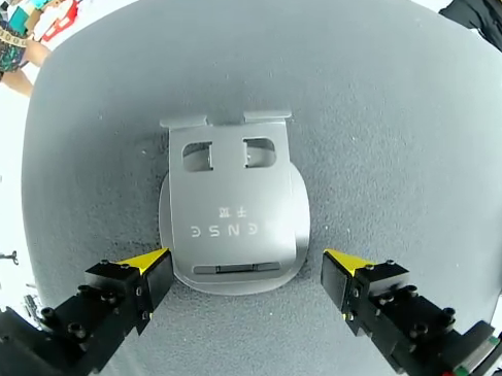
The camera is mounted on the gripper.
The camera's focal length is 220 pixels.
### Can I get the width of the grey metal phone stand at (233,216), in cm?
8.3 centimeters

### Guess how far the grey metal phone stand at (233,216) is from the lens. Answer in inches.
3.9 inches

